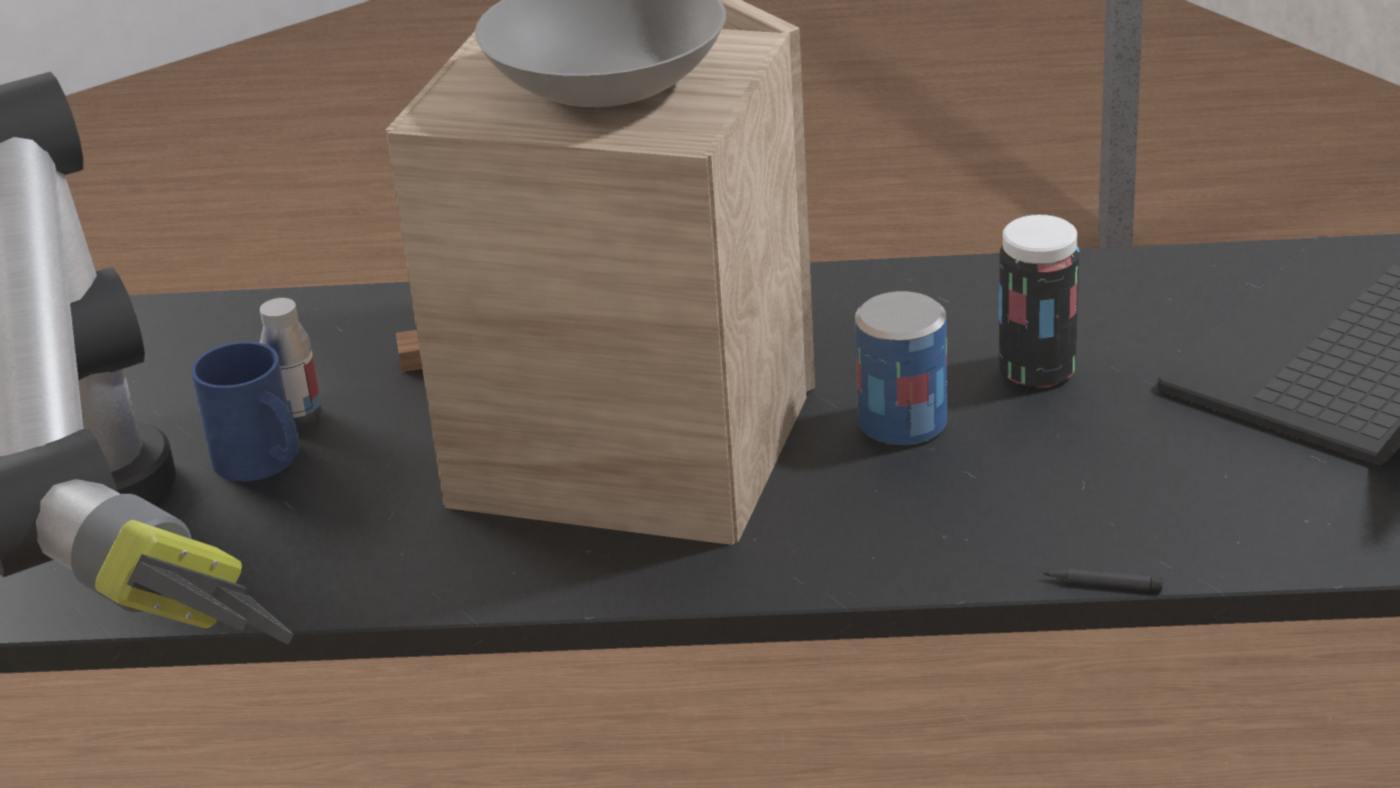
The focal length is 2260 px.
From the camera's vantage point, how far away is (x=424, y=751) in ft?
9.842

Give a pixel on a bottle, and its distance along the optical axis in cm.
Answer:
(293, 361), 191.8 cm

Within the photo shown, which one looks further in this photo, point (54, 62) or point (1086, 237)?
point (54, 62)

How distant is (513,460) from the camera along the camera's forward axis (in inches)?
70.71

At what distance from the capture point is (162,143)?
4617 millimetres

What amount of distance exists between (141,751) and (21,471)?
5.048ft

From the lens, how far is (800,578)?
68.31 inches

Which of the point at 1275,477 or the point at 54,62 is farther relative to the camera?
the point at 54,62

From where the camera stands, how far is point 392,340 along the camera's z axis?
207.4cm

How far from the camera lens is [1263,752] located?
113.96 inches

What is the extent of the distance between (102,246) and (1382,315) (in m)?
2.865

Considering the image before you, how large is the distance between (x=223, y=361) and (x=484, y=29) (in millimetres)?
402

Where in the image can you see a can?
(901, 368)

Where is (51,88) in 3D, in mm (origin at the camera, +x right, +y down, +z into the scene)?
(-506, -238, 1765)

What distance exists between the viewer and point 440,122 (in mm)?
1670

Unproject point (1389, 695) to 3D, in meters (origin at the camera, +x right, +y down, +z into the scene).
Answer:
(0.905, 0.396, 2.970)

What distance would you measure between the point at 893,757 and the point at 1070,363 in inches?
44.06

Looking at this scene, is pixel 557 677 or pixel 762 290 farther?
pixel 557 677

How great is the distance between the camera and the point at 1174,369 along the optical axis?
1926 mm
